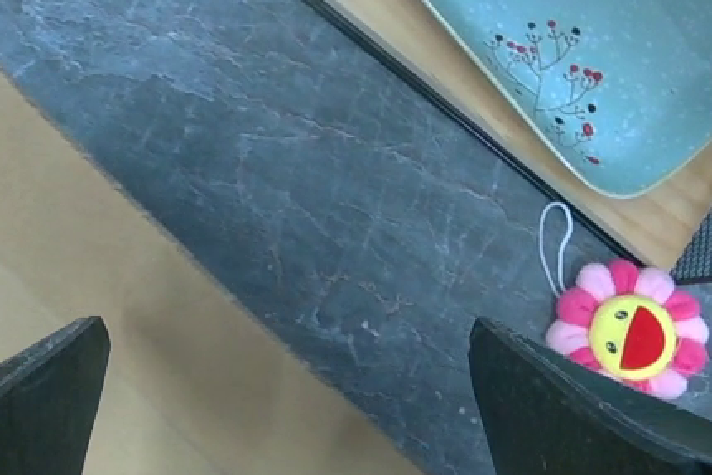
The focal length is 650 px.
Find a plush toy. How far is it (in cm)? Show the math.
Position in the image: (626, 323)
Edges: (563, 291), (705, 355)
Apparent size = √((705 - 563)² + (355 - 291)²) = 156 px
Physical size ≈ 7.0 cm
Depth = focal length · physical size / apparent size = 650 · 7.0 / 156 = 29.2 cm
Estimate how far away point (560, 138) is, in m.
0.288
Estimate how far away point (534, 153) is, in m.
0.304
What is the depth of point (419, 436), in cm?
29.5
